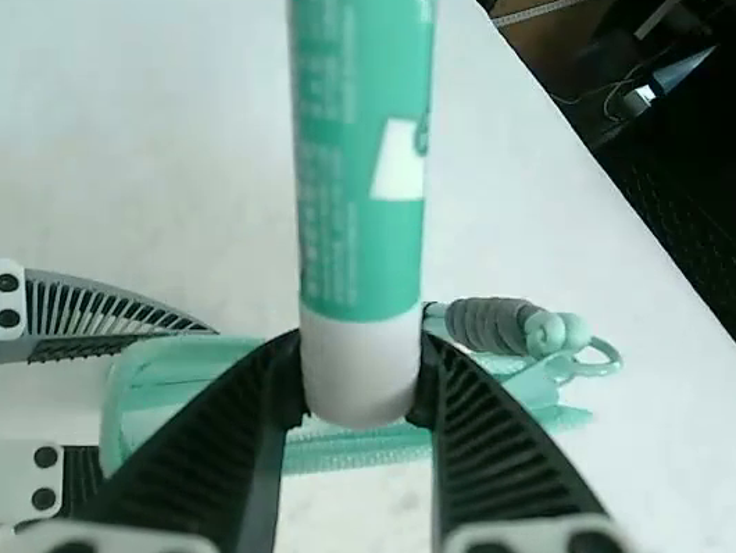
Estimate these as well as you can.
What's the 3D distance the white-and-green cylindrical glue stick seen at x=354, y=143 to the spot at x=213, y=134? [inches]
Looks like 12.2 inches.
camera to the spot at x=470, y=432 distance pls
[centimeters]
10.3 centimeters or so.
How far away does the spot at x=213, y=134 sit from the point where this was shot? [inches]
I'd say 15.2 inches.
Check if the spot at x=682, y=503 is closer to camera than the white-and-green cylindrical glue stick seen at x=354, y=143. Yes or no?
No.
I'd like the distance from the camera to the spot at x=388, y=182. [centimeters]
It's 10.2 centimeters away.
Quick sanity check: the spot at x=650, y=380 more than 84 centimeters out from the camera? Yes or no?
No.
